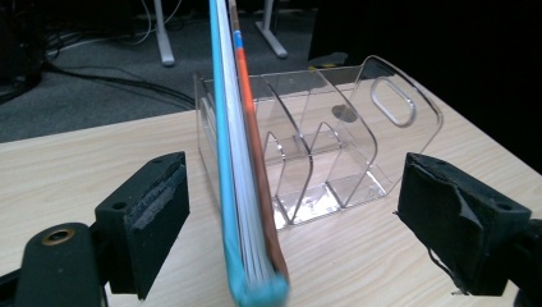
is the surface at (423,247) behind the surface at (428,210) depth-wise
a: Yes
b: No

a

How far from the camera would you say the surface at (214,221) is?
a: 484 millimeters
b: 164 millimeters
c: 337 millimeters
d: 235 millimeters

c

Estimate the true distance between the surface at (308,53) and the surface at (330,234).
a: 990 millimeters
b: 2032 millimeters
c: 482 millimeters

b

What distance separates the surface at (320,140) from the camera?
a: 195 millimeters
b: 409 millimeters

b

From the camera's point of view, is the surface at (308,53) or the surface at (147,62) farther away?
a: the surface at (308,53)
b: the surface at (147,62)

a

